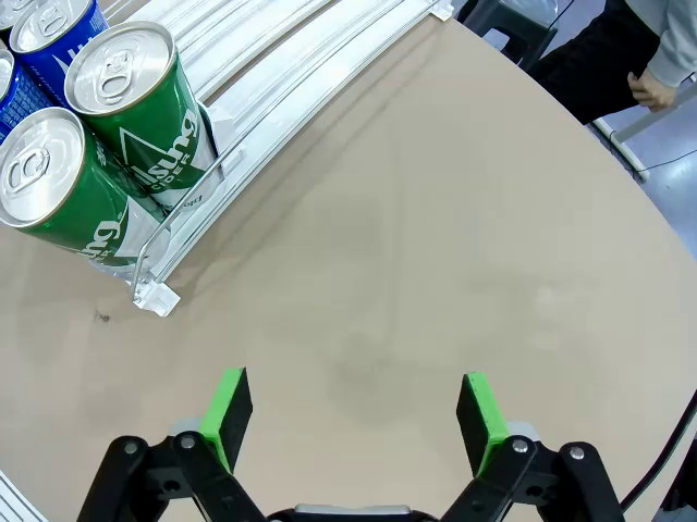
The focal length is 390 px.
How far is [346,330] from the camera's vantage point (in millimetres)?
268

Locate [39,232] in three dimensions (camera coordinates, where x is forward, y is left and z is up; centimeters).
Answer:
(12.2, 12.4, 1.6)

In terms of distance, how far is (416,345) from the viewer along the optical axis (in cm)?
27.4

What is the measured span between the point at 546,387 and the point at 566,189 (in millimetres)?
177

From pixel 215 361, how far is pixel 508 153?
287mm

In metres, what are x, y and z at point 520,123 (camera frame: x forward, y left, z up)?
(0.319, -0.156, 0.135)

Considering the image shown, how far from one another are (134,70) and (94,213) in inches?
2.48

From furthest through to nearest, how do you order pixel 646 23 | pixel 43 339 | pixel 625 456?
pixel 646 23
pixel 625 456
pixel 43 339

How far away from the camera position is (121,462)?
3.15 inches

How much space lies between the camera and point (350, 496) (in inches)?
9.85

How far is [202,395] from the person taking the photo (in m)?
0.25

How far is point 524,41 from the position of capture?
43.38 inches

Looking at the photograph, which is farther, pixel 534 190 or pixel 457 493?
pixel 534 190

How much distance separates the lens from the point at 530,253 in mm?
299

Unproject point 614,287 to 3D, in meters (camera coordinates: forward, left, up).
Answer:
(0.311, -0.250, -0.016)

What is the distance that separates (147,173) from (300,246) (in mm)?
119

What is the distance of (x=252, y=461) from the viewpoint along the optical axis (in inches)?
9.62

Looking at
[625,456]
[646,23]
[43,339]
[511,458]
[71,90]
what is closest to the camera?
[511,458]

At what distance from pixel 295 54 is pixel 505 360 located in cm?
29.8

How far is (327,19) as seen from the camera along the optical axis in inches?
11.80

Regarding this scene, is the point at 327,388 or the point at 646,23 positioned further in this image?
the point at 646,23

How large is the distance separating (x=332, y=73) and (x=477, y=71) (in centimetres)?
13.9

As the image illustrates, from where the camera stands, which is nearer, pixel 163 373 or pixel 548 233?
pixel 163 373
